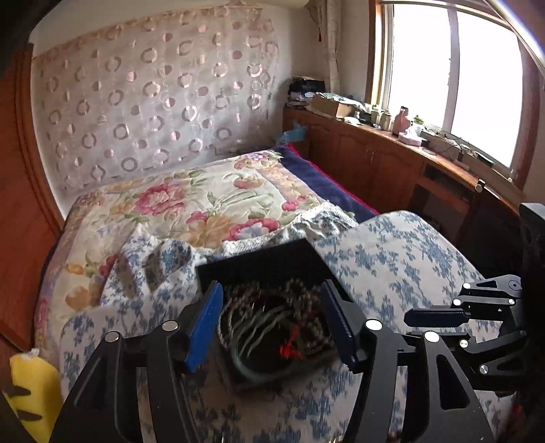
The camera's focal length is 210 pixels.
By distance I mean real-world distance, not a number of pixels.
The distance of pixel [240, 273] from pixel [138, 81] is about one hundred eighty-seven centimetres.
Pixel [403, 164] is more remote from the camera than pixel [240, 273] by eighty-five centimetres.
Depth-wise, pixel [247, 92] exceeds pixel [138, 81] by fifty-two centimetres.
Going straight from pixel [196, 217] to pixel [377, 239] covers sixty-eight centimetres.
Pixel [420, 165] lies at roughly ninety-seven centimetres from the camera.
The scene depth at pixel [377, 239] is thirty-two centimetres.
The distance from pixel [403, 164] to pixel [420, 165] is thirteen centimetres.
